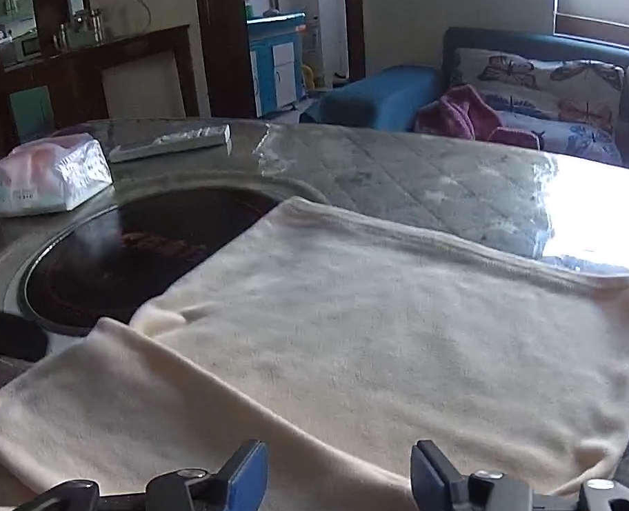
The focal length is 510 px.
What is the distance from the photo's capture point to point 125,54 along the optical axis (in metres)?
2.174

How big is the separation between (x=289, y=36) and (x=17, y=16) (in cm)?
284.6

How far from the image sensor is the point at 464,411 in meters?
0.214

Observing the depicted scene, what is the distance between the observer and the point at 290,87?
3609 millimetres

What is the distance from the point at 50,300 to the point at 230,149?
31.7 centimetres

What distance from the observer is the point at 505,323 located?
267mm

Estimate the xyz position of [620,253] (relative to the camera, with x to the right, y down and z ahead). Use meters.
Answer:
(0.225, -0.008, 0.334)

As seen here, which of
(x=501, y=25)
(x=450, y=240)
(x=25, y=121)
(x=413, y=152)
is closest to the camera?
(x=450, y=240)

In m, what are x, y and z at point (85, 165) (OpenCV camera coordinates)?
(-0.240, -0.101, 0.501)

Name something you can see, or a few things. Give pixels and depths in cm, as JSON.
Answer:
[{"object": "dark round inset", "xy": [117, 264], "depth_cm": 38.5}, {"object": "cream garment", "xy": [372, 347], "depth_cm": 25.9}]

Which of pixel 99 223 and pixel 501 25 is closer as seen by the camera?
pixel 99 223

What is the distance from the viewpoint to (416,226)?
387 millimetres

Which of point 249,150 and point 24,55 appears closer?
point 249,150

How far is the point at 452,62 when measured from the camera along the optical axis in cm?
174.2

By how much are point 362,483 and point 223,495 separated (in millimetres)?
90

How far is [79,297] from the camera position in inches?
13.66

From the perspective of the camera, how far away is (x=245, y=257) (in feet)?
1.175

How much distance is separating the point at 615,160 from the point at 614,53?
44.3 cm
